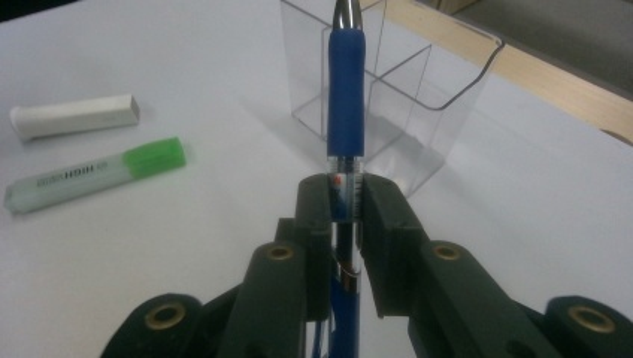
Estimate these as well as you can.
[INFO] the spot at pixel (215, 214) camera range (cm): 22.9
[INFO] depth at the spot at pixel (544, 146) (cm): 26.7
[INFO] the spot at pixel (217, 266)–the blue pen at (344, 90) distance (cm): 16.4
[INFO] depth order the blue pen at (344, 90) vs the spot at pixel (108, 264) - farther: spot at pixel (108, 264)
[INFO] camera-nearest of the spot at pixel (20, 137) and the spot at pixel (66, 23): spot at pixel (20, 137)
